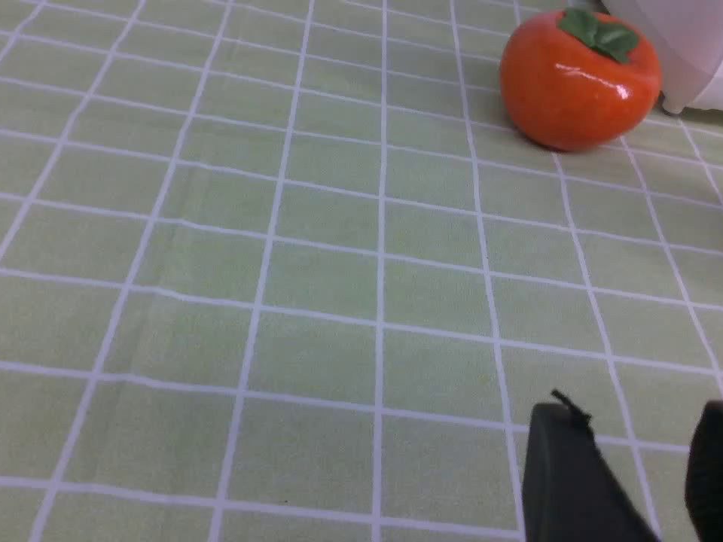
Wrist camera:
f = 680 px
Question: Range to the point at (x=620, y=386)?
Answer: 27.1 cm

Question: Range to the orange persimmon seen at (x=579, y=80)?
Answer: 33.9 cm

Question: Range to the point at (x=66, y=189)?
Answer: 28.6 cm

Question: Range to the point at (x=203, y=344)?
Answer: 24.6 cm

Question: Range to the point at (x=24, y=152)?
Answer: 29.6 cm

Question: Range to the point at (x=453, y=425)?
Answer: 24.3 cm

